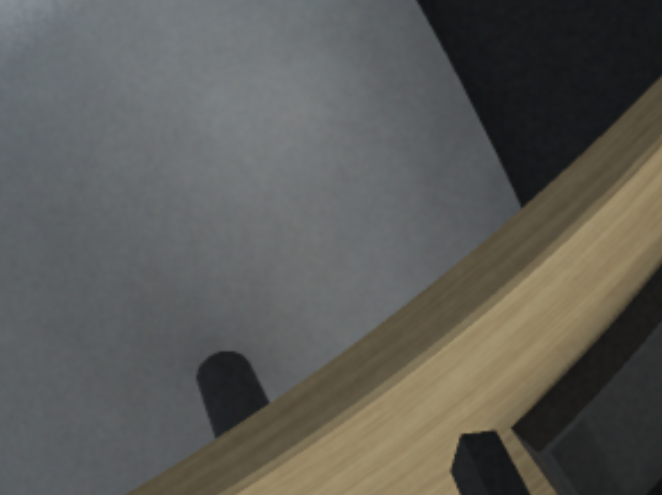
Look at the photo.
Between the tray @ (651, 402) and the spot at (316, 404), the greater distance from the camera belongs to the tray @ (651, 402).
The distance separating the tray @ (651, 402) and the spot at (39, 427) is roughly 91 cm.
Of the spot at (1, 309) and the spot at (359, 238), the camera is closer to the spot at (1, 309).
